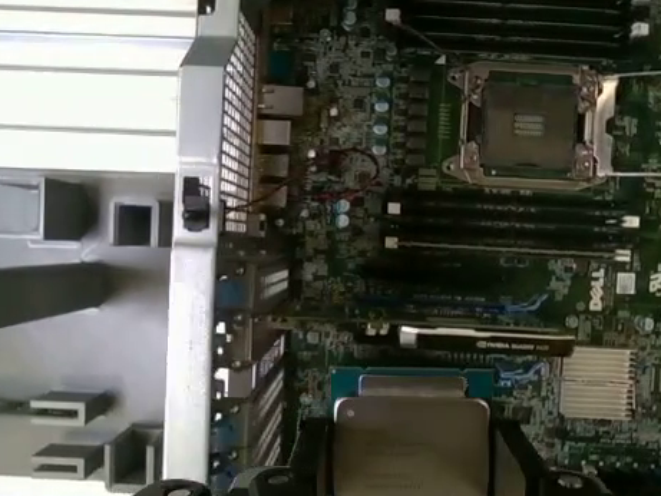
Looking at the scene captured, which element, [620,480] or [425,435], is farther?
[620,480]

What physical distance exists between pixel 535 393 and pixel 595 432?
0.046 meters

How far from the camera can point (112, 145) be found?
1.281 feet

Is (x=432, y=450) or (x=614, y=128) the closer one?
(x=432, y=450)

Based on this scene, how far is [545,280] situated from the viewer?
0.350 m

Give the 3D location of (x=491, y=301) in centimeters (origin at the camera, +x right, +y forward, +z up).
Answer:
(10.1, 35.1, -3.4)

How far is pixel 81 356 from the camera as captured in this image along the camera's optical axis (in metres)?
0.387

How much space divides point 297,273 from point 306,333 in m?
0.039

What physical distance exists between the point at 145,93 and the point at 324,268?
0.169 m

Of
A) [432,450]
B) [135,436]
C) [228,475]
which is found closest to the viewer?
[432,450]

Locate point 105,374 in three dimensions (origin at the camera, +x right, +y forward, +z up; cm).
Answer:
(-15.0, 38.6, -8.5)

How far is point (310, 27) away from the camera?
359 mm

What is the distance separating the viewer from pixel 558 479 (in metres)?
0.109

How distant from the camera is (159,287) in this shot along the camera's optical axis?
1.256 ft

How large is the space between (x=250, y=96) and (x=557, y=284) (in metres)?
0.217

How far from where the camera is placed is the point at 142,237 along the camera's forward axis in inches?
14.51

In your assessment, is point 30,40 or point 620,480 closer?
point 620,480

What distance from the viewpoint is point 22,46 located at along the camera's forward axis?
1.296 ft

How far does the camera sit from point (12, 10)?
0.395 metres

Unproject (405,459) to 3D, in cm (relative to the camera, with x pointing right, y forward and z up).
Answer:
(2.0, 15.2, -5.8)

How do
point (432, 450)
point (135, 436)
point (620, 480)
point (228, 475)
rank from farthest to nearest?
1. point (135, 436)
2. point (620, 480)
3. point (228, 475)
4. point (432, 450)

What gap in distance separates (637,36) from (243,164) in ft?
0.803
